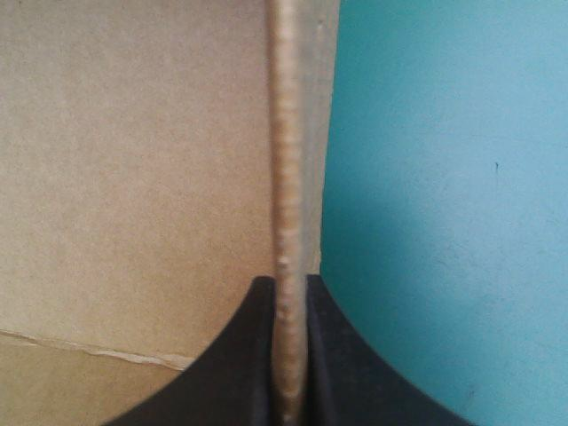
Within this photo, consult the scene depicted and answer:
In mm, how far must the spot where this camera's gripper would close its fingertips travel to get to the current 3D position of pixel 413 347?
196

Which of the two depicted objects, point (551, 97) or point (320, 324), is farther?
point (551, 97)

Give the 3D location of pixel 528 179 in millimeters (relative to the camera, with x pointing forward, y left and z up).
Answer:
(290, -161, 8)

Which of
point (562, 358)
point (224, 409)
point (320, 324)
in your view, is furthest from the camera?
point (562, 358)

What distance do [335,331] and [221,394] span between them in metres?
0.03

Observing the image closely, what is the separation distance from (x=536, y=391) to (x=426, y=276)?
0.09 m

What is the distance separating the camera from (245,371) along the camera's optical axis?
7.4 cm

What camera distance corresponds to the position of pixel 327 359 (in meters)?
0.08

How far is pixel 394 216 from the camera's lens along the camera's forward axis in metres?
0.31

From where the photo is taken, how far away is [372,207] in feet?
1.04

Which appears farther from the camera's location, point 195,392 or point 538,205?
point 538,205

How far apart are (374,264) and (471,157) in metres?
0.10

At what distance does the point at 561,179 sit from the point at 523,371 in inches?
4.80

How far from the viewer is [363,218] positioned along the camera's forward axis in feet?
1.04

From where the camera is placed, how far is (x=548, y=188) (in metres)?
0.28

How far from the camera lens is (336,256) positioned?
1.039 feet

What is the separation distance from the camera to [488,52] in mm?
319

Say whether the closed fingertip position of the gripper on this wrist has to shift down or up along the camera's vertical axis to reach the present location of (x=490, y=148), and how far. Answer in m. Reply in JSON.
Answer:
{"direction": "up", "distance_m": 0.062}

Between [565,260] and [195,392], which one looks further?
[565,260]

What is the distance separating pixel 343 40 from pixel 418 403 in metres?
0.33

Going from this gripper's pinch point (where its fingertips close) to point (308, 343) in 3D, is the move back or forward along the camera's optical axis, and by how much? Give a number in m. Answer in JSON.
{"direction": "back", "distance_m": 0.034}

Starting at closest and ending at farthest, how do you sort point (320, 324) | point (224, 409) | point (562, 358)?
point (224, 409), point (320, 324), point (562, 358)

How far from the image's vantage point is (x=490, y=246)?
0.29 metres

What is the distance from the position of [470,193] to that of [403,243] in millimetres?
56

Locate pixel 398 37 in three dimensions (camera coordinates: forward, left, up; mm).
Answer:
(344, -90, 121)

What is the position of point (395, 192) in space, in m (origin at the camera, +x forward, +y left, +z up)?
(0.315, -0.081, 0.000)

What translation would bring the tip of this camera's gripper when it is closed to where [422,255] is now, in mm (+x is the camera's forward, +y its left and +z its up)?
(177, -93, -11)
